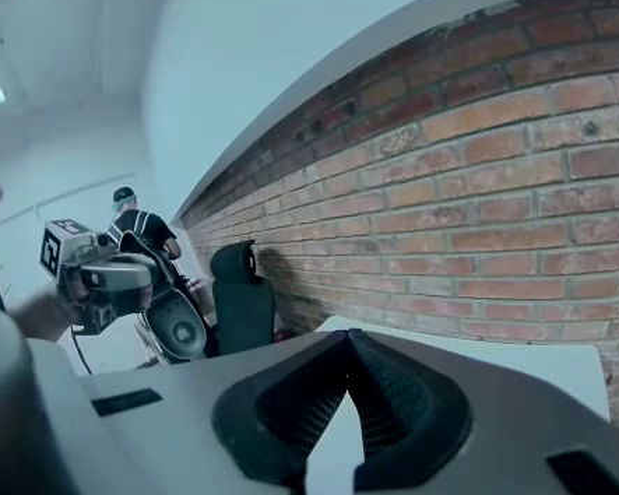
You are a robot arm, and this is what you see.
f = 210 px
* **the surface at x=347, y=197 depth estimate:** 0.54 m
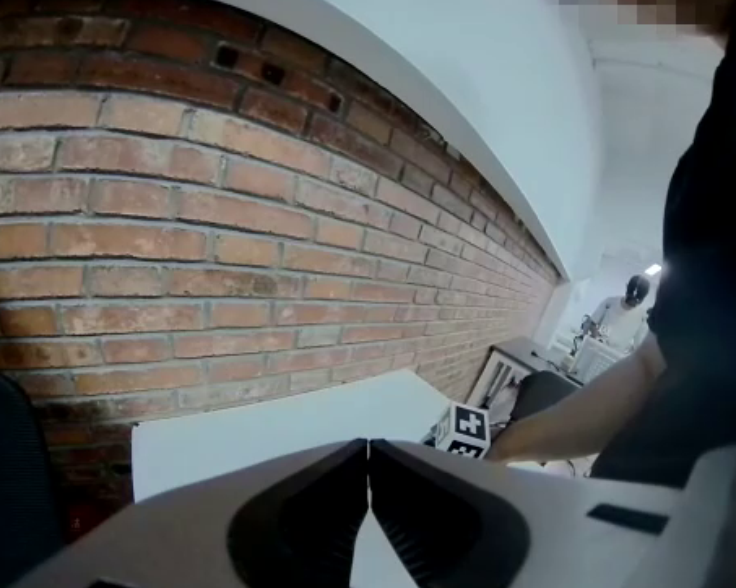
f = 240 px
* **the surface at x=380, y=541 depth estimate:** 0.26 m
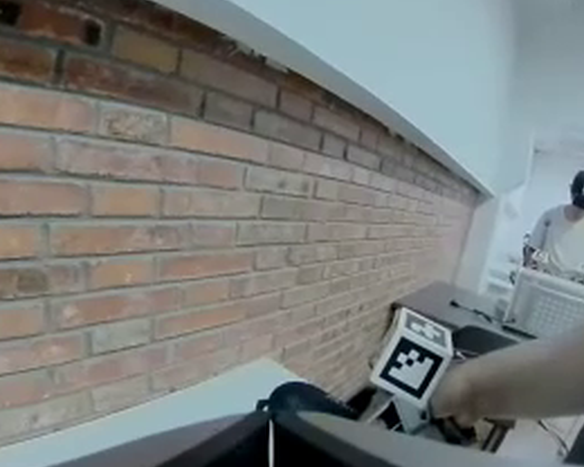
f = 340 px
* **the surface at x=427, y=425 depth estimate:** 0.34 m
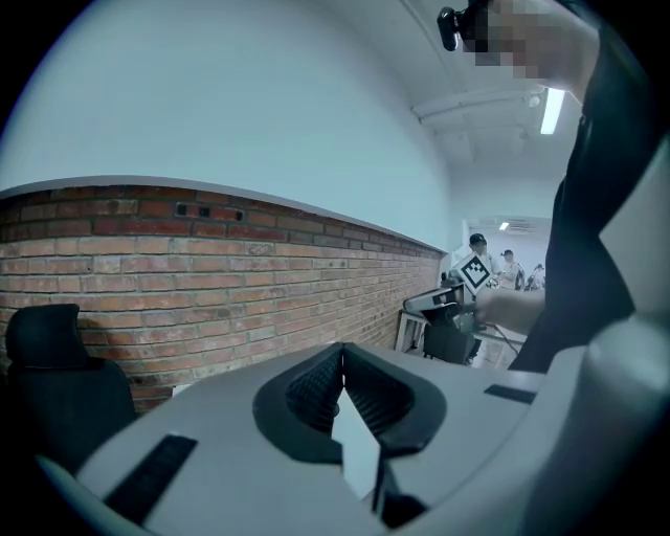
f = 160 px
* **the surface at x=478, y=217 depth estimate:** 2.15 m
